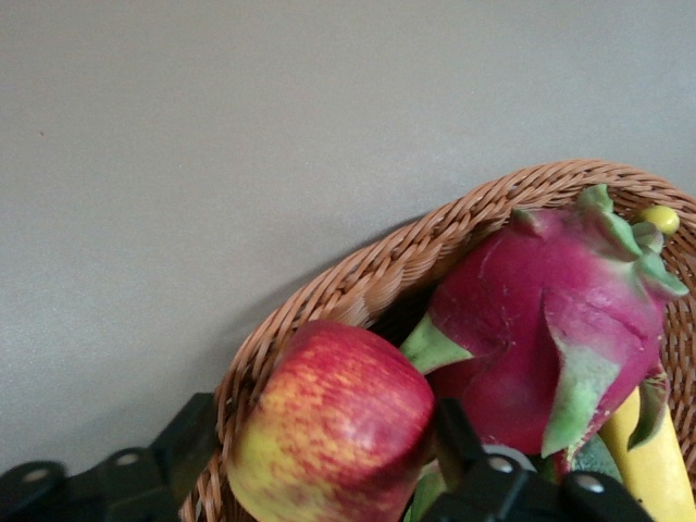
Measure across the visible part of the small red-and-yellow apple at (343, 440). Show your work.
True size ≈ 5.5 cm
Endpoints: (260, 399), (417, 477)
Size in pixels = √((417 - 260)² + (477 - 399)²) = 175 px
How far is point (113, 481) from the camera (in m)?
0.101
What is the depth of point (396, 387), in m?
0.133
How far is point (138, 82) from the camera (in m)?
0.229
